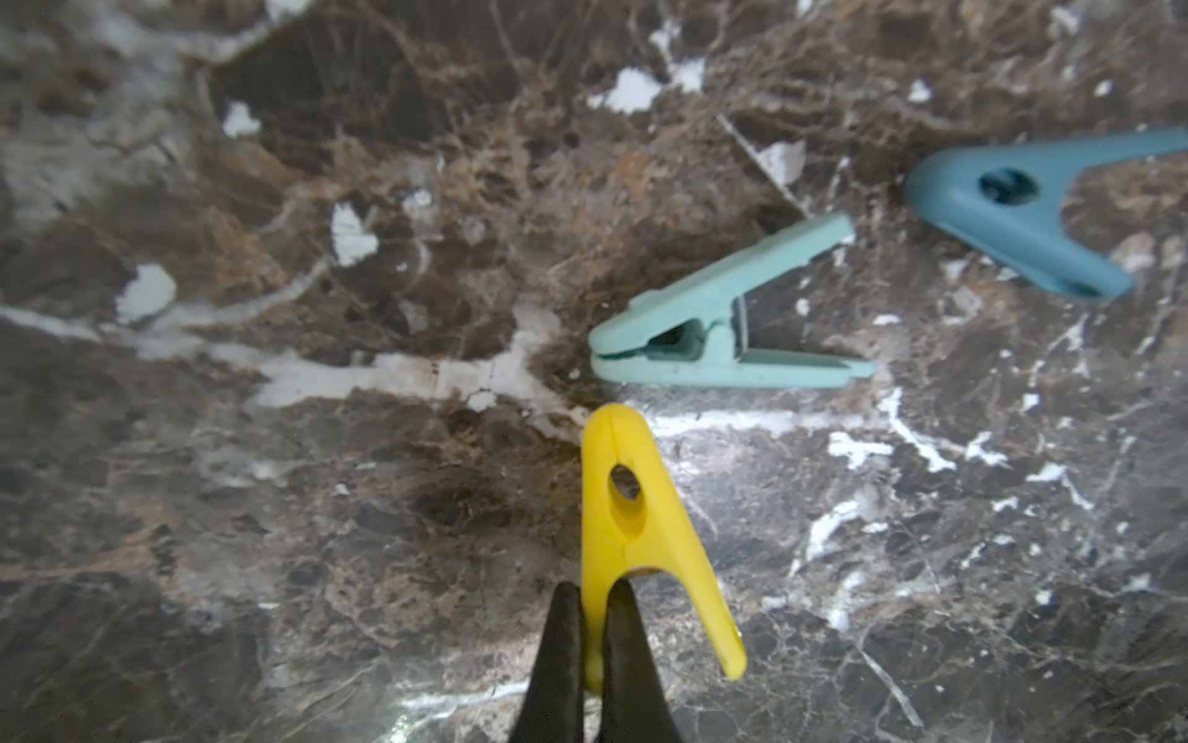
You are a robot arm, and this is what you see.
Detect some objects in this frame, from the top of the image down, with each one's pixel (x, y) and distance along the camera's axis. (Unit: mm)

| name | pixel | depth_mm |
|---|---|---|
| teal blue plastic clip | [1005, 202] | 92 |
| teal blue plastic clip | [682, 333] | 92 |

